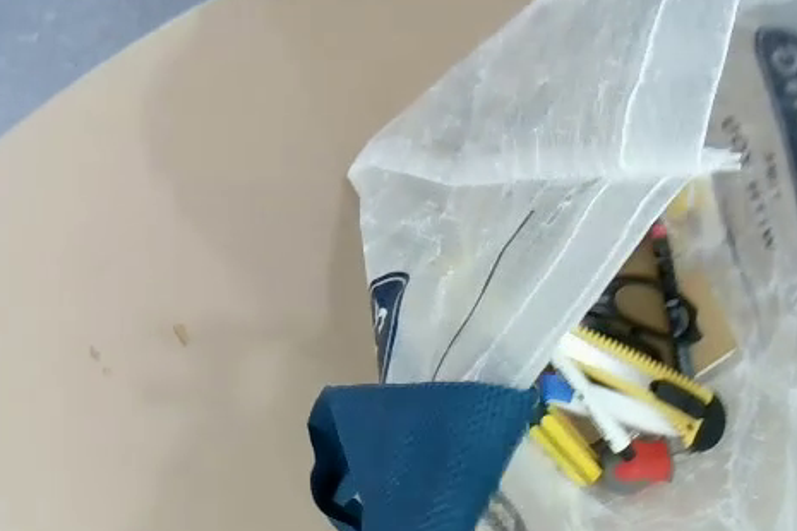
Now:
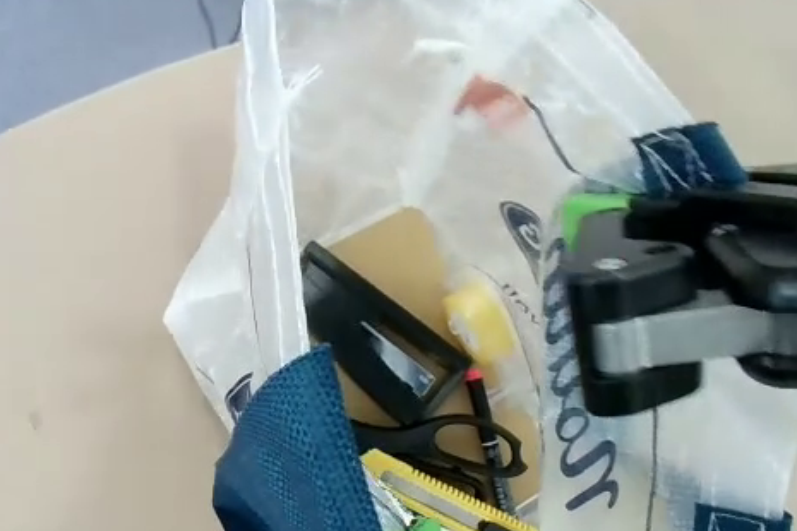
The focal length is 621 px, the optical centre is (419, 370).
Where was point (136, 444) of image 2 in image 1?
[297, 334]
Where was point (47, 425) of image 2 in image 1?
[197, 332]
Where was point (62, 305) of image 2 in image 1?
[198, 207]
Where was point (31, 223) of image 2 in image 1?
[151, 134]
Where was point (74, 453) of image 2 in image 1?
[231, 355]
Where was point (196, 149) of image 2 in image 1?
[313, 35]
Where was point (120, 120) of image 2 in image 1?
[228, 21]
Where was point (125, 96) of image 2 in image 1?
out of view
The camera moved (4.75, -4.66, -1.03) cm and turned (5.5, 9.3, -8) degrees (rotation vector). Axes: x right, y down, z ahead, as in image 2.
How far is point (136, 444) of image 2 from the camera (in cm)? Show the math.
Same point in image 1: (297, 334)
Lens distortion: too large to triangulate
Estimated depth: about 35.2 cm
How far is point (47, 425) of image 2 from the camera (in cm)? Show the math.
Same point in image 1: (197, 332)
Lens distortion: too large to triangulate
Estimated depth: about 33.8 cm
